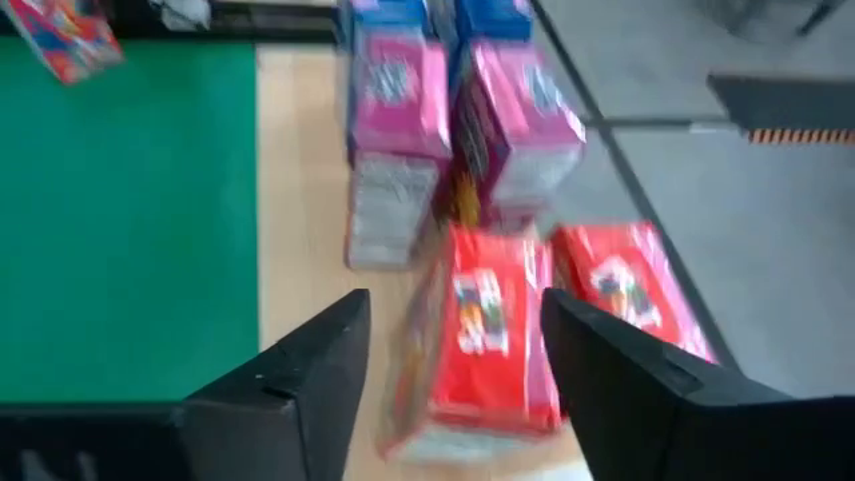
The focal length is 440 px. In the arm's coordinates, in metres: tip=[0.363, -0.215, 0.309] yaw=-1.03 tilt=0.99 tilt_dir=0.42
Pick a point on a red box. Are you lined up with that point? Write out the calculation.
Red box: pixel (482, 328)
Going straight down, the gripper lands at: (432, 367)
Gap right in the picture ≈ 0.017 m
Gap up in the picture ≈ 0.012 m
Picture right, in the arm's axes = (cos(yaw), sin(yaw)) = (cos(-1.03), sin(-1.03)) = (0.515, -0.857)
Picture up, in the arm's axes = (-sin(yaw), cos(yaw)) = (0.857, 0.515)
Move = gap right × picture right + gap up × picture up = 0.017 × (0.515, -0.857) + 0.012 × (0.857, 0.515) = (0.019, -0.008) m
New position = tip + move = (0.363, -0.215) + (0.019, -0.008) = (0.382, -0.223) m
Distance to move = √(0.019² + (-0.008)²) = 0.021 m
Lined up (within 0.02 m)? 0.021 ≥ 0.02, so no
